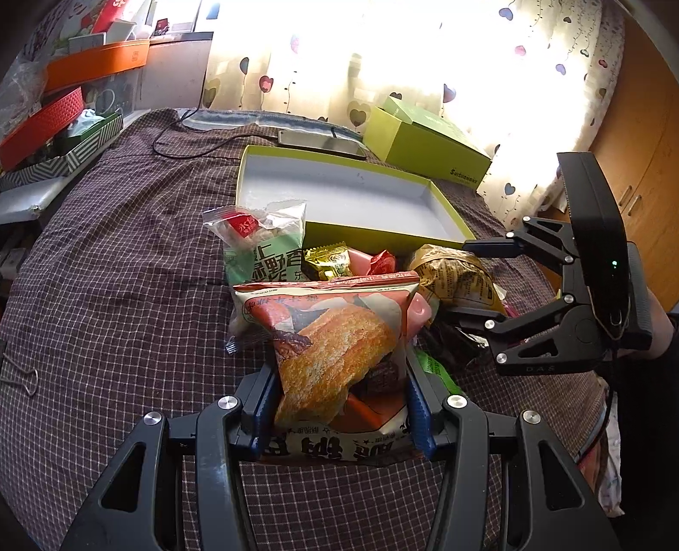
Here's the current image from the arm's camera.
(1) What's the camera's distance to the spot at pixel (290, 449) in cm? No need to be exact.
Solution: 8cm
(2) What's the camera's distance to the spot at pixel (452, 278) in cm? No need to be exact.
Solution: 19cm
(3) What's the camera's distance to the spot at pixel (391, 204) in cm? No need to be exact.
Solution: 35cm
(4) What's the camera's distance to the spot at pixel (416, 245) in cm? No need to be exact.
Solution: 26cm
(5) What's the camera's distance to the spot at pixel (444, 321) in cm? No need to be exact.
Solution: 19cm
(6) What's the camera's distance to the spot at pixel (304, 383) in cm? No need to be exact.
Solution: 8cm
